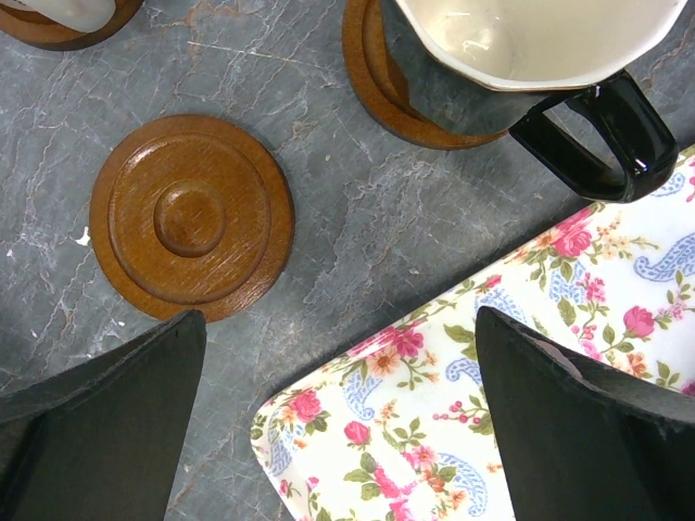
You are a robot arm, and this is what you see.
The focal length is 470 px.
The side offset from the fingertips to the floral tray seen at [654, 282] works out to 0.157 meters right.
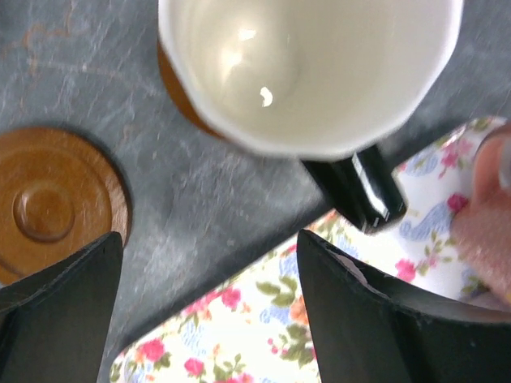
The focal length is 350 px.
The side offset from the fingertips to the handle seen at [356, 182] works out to 0.049 meters right.
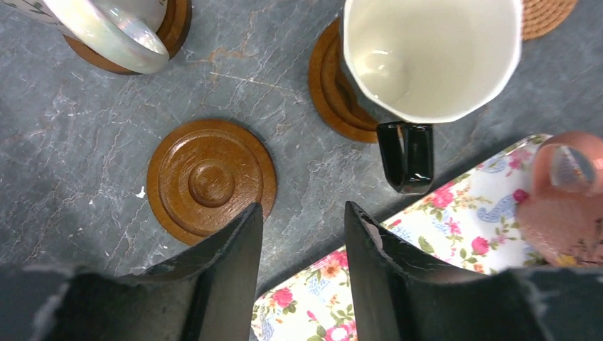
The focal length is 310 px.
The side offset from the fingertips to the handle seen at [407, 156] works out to 0.052 meters right.
